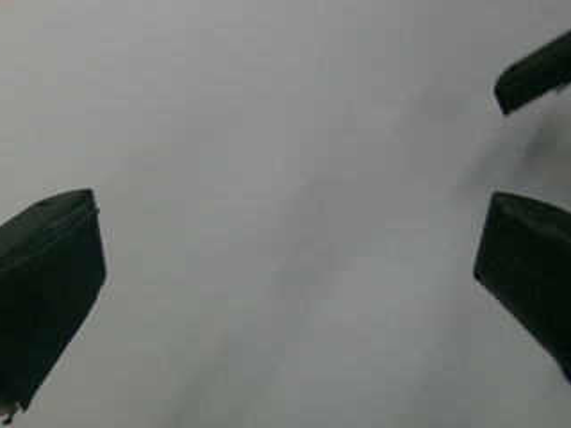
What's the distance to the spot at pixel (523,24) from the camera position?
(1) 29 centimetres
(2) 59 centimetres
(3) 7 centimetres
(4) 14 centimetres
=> 1
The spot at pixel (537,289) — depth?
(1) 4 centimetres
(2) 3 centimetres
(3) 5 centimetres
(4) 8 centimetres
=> 4
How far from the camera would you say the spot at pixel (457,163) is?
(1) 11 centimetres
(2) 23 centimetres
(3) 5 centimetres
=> 2
